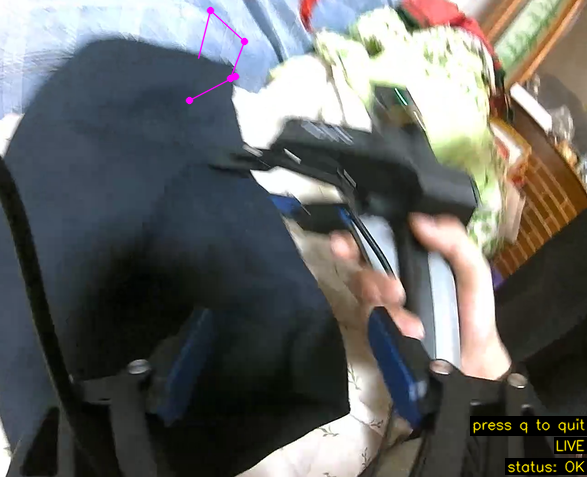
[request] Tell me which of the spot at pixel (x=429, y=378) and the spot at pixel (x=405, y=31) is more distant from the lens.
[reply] spot at pixel (x=405, y=31)
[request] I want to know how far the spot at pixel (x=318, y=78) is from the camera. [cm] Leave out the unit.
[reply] 44
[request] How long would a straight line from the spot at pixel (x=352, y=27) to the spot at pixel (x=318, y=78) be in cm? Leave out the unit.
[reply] 19
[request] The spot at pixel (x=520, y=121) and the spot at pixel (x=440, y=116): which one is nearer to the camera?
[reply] spot at pixel (x=440, y=116)
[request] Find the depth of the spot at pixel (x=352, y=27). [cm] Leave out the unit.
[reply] 47
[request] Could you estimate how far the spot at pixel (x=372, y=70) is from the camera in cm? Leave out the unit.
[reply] 40
